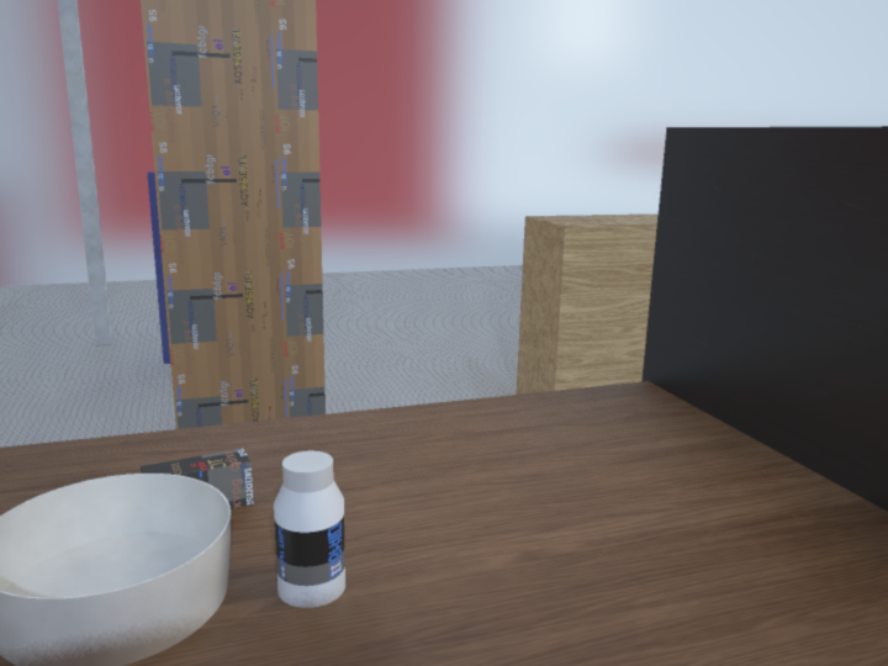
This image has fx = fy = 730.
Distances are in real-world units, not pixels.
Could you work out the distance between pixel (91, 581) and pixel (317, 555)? ~0.147 meters.
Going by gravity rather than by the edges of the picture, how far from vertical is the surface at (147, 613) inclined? ~5°.
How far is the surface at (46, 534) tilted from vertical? ~6°.
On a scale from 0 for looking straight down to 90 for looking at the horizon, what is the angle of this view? ~75°.
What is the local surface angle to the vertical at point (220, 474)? ~1°.
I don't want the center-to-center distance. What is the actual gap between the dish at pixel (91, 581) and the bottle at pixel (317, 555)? ~0.027 meters.
